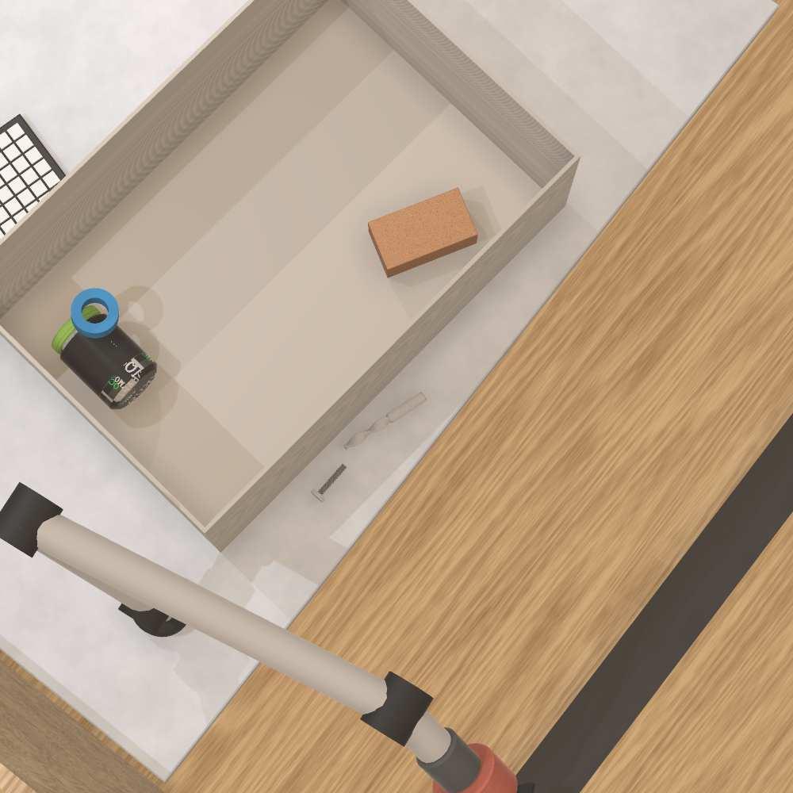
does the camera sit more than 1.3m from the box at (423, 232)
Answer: yep
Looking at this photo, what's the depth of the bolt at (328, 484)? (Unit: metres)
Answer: 2.55m
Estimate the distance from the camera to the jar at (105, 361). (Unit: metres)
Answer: 2.51m
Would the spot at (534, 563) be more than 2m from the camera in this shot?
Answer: yep
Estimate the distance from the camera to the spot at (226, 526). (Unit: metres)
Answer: 2.43m
